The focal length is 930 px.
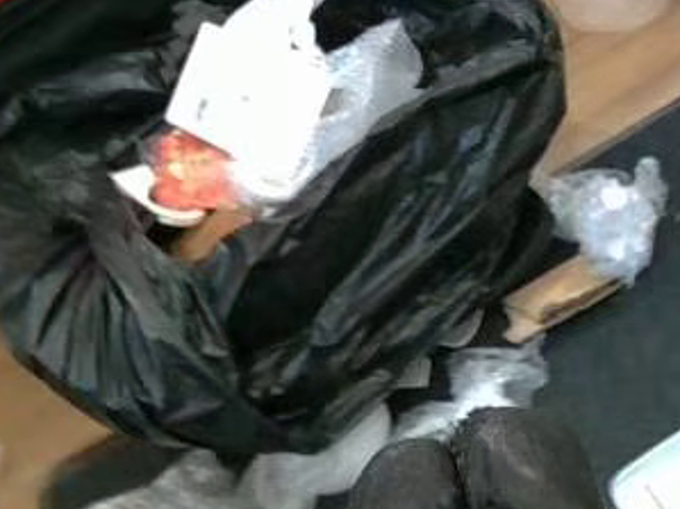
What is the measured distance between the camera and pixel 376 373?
2.430 ft

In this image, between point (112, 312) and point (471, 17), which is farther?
point (471, 17)

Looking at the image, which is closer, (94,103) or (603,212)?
(603,212)

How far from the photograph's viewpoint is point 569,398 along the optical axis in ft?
2.424

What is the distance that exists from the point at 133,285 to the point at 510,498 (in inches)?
24.61

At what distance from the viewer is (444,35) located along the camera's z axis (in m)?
0.823

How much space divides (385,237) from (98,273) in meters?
0.224

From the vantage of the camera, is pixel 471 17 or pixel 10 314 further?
pixel 471 17

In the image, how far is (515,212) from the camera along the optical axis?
0.790 metres

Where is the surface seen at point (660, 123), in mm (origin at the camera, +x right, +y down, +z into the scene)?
(327, -132, 929)

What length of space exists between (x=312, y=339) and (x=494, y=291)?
17.1cm

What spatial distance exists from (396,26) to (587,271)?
0.265 meters

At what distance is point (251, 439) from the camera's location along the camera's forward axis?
68.5 cm

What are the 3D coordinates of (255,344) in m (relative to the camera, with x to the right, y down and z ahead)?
(-0.064, 0.071, 0.725)

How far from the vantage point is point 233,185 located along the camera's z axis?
0.832 m

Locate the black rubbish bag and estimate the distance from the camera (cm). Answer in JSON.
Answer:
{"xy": [285, 217], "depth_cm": 72.0}

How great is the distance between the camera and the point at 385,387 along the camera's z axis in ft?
2.407

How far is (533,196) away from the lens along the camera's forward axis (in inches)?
32.06
